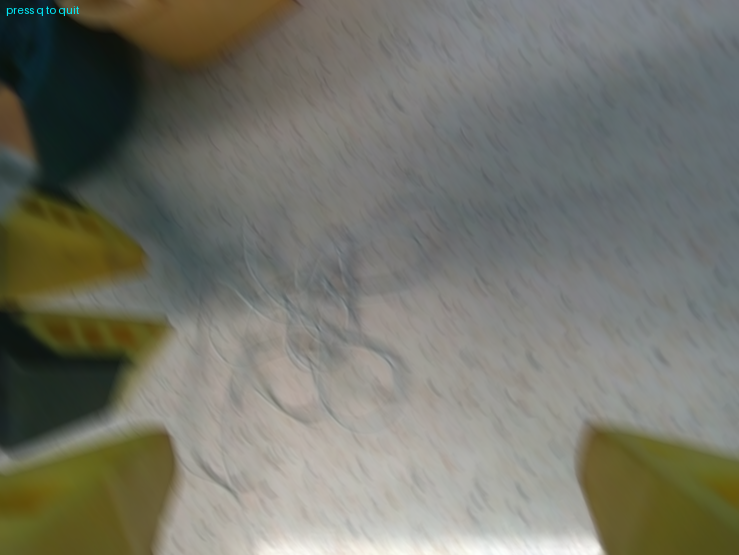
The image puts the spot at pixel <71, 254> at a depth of 20.1 cm.
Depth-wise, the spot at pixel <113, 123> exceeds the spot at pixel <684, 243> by 8.0 cm.
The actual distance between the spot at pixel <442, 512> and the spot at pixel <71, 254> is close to 20.4 cm.
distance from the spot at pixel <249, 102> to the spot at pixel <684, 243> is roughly 23.0 cm
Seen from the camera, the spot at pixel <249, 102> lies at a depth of 26.1 cm.
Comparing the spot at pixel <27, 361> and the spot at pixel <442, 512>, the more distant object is the spot at pixel <442, 512>.
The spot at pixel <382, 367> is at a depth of 22.2 cm.
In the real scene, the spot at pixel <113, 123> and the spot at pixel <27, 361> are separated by 17.9 cm, point to point.
